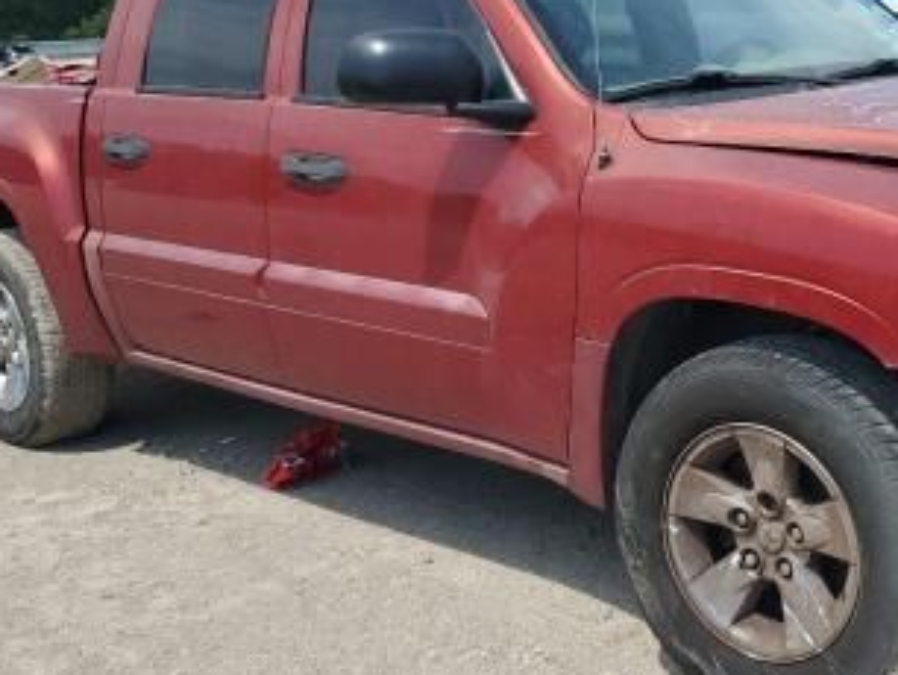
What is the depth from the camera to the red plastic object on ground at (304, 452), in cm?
535.2
